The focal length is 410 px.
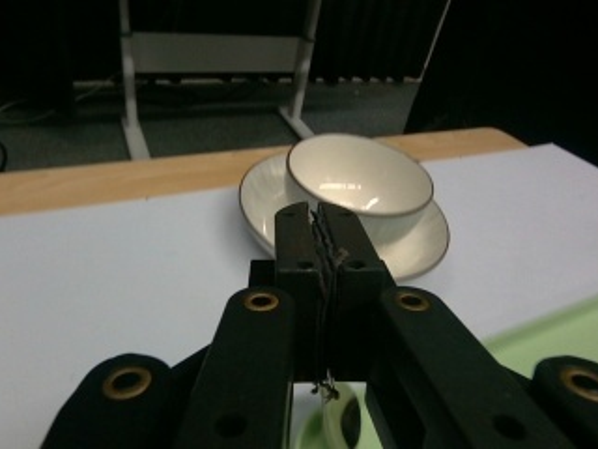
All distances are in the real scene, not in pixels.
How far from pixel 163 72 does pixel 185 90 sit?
1.423 feet

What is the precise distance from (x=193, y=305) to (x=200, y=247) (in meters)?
0.059

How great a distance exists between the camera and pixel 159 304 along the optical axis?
0.884ft

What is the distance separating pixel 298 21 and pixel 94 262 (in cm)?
197.0

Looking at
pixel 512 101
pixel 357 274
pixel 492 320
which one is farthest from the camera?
pixel 512 101

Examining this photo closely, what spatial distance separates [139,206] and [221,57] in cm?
148.7

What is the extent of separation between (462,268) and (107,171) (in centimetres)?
35.5

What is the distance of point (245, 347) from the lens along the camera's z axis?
61 mm

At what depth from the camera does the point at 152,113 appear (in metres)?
1.781

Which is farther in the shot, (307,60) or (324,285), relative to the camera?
(307,60)

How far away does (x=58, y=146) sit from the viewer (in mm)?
1486

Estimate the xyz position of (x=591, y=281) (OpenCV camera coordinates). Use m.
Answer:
(0.266, 0.052, 0.384)

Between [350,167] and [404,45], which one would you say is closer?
[350,167]

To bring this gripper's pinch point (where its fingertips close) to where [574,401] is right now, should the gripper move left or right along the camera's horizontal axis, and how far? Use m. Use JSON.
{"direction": "right", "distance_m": 0.033}

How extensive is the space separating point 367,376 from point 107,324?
216mm

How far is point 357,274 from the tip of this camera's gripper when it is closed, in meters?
0.034

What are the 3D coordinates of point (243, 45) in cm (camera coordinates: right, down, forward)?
(-22.9, -73.7, 165.2)

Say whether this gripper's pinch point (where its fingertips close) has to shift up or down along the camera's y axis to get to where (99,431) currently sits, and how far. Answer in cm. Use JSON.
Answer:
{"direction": "down", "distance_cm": 1.9}

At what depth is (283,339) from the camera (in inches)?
2.50

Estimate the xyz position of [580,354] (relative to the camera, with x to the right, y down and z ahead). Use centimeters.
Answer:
(20.3, 9.4, 30.5)

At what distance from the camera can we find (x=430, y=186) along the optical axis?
31.5 centimetres

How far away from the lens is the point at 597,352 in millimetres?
310

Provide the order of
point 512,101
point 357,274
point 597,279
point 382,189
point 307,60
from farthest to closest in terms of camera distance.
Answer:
point 307,60, point 512,101, point 597,279, point 382,189, point 357,274

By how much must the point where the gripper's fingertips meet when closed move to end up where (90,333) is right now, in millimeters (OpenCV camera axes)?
(-133, 61, 129)

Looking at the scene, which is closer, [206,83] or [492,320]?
[492,320]

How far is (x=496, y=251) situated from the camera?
39.0cm

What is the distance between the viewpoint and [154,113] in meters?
1.784
